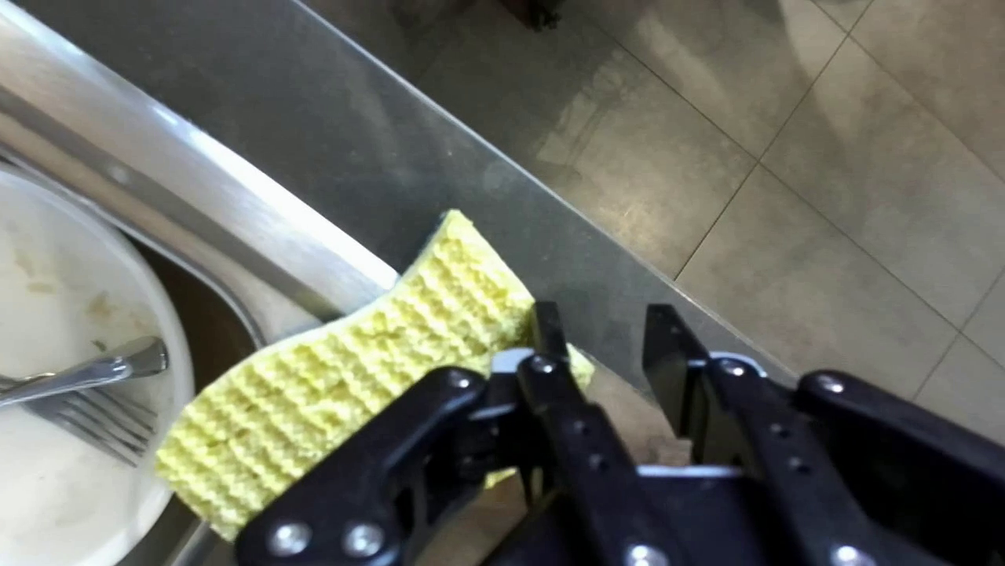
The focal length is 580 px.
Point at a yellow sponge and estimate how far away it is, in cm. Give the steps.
Position in the image: (338, 385)
Edges: (180, 498), (506, 265)
Size in pixels = sqrt((506 - 180)**2 + (498 - 265)**2) = 401 px
True size ~ 11.6 cm
Distance = focal length * true size / size in pixels = 580 * 11.6 / 401 = 16.8 cm
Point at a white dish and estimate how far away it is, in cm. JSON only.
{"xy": [63, 502], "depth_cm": 28.3}
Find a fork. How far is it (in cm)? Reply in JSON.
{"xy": [70, 408], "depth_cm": 27.9}
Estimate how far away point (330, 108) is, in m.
0.173
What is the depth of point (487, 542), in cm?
18.9
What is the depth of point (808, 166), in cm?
115.6
